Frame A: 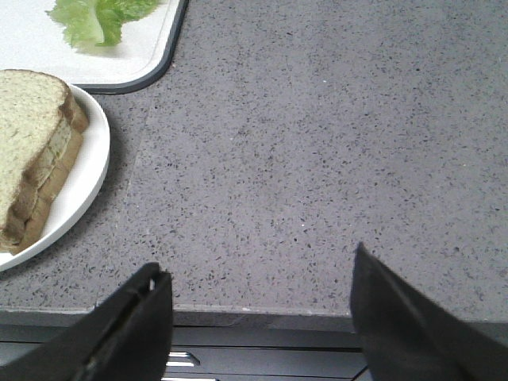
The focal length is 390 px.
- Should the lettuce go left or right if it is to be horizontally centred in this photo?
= right
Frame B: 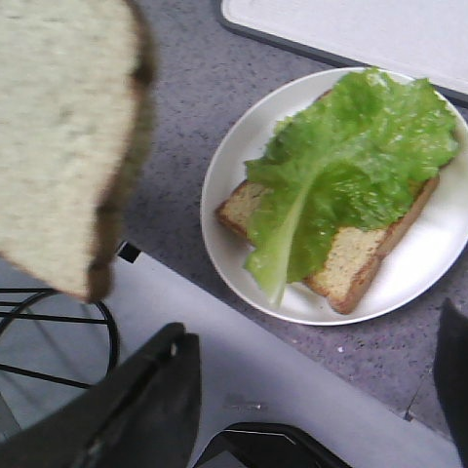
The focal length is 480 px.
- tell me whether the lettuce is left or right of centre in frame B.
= right
